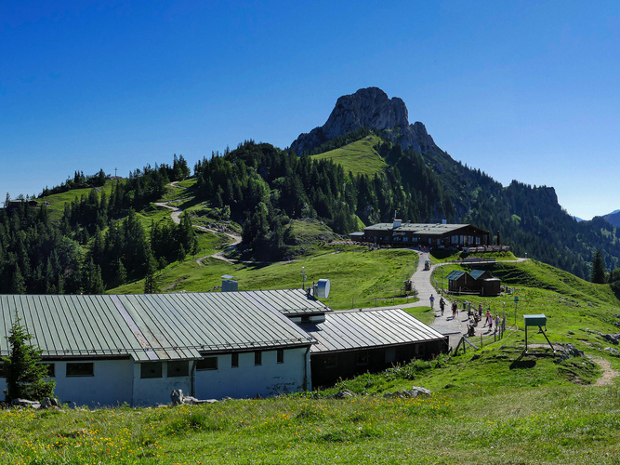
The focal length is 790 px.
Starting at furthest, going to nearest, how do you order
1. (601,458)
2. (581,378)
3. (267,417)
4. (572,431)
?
(581,378) > (267,417) > (572,431) > (601,458)

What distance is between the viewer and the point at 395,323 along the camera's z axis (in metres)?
50.4

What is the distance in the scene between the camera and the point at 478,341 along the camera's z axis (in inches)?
2023

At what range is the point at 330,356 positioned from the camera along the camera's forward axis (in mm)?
45240

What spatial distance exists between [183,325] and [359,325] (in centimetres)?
1092

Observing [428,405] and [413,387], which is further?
[413,387]

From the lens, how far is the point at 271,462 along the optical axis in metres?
17.5

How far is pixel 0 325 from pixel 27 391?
11083 mm

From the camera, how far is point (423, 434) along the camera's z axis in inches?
810

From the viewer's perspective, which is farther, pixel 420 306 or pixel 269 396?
pixel 420 306

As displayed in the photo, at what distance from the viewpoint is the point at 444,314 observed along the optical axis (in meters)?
67.4

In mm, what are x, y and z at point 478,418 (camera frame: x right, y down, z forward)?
(5170, 5602, 23367)

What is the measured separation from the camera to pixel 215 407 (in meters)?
28.6

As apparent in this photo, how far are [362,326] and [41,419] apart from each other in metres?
26.7

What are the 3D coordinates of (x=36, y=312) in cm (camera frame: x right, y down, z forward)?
(-1535, 465, 4820)

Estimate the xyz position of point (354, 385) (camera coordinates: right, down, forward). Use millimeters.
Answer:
(2500, 7778, 40093)

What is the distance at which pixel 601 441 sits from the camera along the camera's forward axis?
18345 mm

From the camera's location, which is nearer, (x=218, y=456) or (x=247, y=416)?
(x=218, y=456)

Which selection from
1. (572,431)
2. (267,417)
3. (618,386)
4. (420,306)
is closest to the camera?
(572,431)

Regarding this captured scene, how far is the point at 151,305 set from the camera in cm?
5045

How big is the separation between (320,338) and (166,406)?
17.8 m

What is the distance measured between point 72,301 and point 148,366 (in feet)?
39.2

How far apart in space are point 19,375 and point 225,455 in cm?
1977
